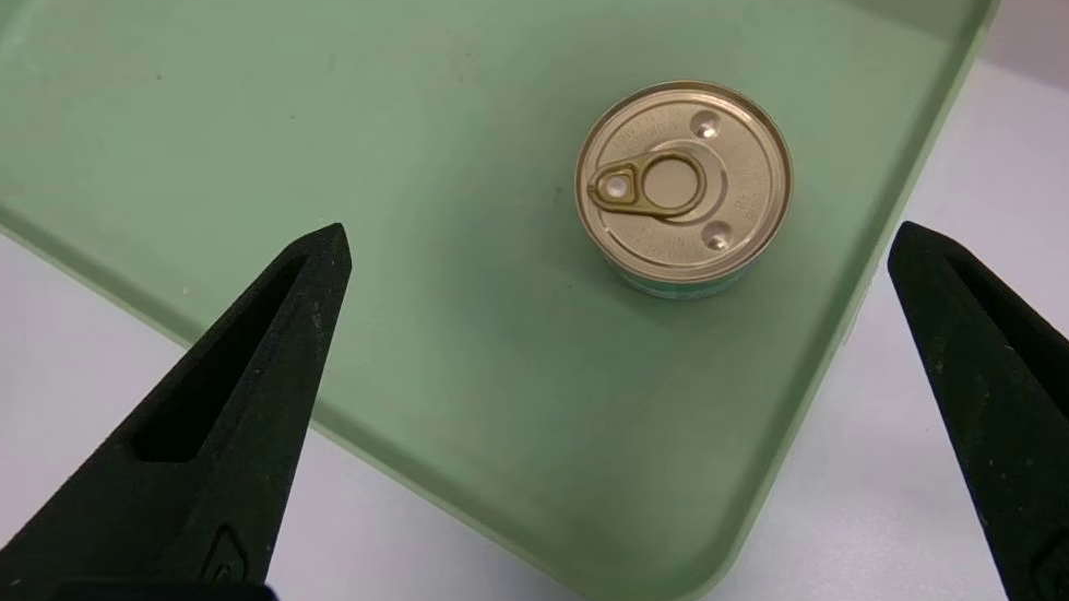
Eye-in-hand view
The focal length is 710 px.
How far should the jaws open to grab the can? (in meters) 0.07 metres
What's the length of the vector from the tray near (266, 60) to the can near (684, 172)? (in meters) 0.19 metres
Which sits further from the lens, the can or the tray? the tray
